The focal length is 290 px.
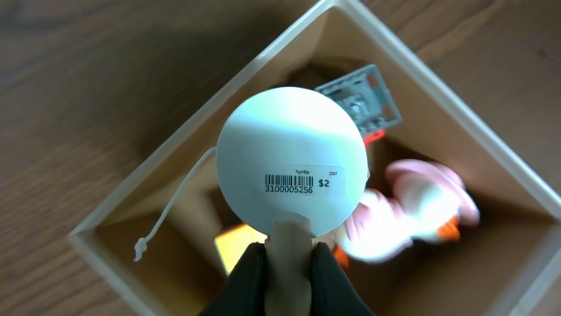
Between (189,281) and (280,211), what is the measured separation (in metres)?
0.126

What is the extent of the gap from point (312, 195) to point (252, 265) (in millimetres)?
29

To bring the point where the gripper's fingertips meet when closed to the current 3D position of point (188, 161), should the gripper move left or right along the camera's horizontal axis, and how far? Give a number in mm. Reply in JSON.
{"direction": "left", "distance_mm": 60}

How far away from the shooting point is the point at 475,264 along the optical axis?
6.99 inches

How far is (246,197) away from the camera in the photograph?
9.3 centimetres

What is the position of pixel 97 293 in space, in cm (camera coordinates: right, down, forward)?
(-14.7, 10.7, 22.4)

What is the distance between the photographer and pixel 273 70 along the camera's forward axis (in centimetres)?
17.5

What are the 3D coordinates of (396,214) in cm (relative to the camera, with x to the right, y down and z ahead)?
(7.7, 3.8, 19.1)

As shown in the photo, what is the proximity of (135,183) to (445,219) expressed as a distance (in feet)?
0.617

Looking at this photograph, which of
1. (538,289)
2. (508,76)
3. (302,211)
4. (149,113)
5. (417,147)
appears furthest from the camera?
(508,76)

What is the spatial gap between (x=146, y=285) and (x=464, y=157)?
0.192m

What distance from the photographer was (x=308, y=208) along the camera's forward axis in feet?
0.300

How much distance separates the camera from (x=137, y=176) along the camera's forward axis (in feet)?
0.444

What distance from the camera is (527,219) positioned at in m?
0.168

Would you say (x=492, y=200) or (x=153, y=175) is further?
(x=492, y=200)

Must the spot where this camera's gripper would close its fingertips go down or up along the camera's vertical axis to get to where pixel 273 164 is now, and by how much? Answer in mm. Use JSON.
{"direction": "up", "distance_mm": 32}

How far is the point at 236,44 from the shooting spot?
0.251 meters

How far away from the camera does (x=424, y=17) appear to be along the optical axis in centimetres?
26.4

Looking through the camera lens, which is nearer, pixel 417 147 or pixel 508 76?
pixel 417 147

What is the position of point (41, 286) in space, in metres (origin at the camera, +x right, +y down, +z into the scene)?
(-0.190, 0.101, 0.222)

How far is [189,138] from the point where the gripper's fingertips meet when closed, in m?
0.080

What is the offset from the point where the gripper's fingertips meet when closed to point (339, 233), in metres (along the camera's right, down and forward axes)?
(0.041, 0.018, 0.104)

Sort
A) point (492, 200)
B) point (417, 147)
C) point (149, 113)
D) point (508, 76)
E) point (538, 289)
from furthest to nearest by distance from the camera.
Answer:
point (508, 76) > point (149, 113) > point (417, 147) > point (492, 200) > point (538, 289)

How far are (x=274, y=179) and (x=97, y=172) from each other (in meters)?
0.206

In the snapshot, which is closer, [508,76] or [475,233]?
[475,233]

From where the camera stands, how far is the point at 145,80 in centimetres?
24.3
